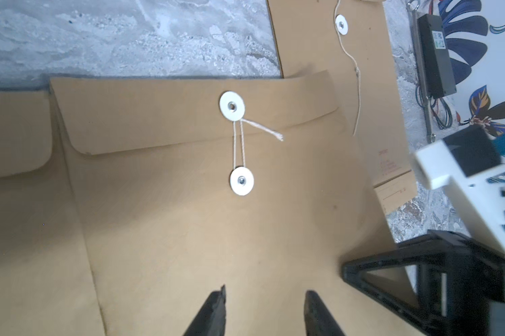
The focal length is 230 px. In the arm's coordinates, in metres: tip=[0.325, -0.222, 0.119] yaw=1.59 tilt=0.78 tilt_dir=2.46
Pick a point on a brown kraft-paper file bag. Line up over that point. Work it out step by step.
Brown kraft-paper file bag: pixel (178, 237)
Spot straight below the gripper: (195, 256)
Gap right in the image ~ -0.013 m
Gap up in the image ~ 0.014 m
Image right, in the arm's axes = (cos(yaw), sin(yaw)) = (cos(1.59), sin(1.59)) = (-0.019, 1.000)
Image up, in the arm's axes = (-sin(yaw), cos(yaw)) = (-1.000, -0.019)
Move = gap right * image right + gap up * image up = -0.013 * (-0.019, 1.000) + 0.014 * (-1.000, -0.019) = (-0.014, -0.013) m
New position = tip + move = (0.325, -0.222) + (-0.014, -0.013) = (0.311, -0.235) m
Length of the move = sqrt((-0.014)**2 + (-0.013)**2) = 0.019 m
Lined up before the move (within 0.02 m)? 0.019 < 0.02, so yes
